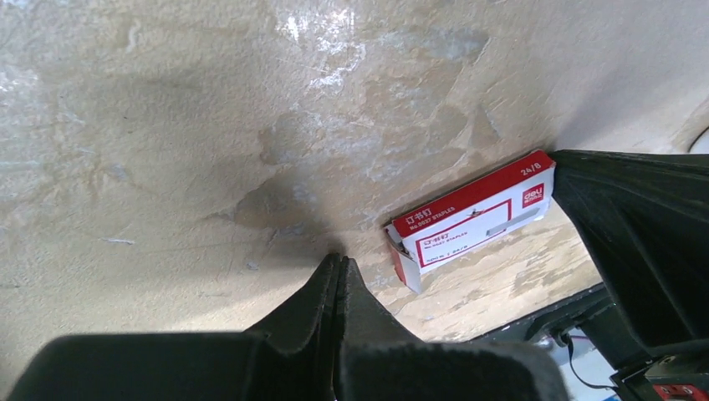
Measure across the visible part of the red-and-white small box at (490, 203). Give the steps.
True size ≈ 7.7 cm
Opposite edges: (394, 263), (554, 165)
Size in the image = √((554 − 394)² + (263 − 165)²) = 188 px
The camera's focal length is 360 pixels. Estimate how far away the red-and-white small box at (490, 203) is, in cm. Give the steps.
Distance from the camera = focal length × true size ÷ size in the image = 360 × 7.7 ÷ 188 = 14.7 cm
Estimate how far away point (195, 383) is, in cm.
3.1
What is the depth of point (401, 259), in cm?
15.3
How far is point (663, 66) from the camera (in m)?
0.14
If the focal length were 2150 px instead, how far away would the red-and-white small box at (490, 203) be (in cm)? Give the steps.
Distance from the camera = focal length × true size ÷ size in the image = 2150 × 7.7 ÷ 188 = 88.1 cm
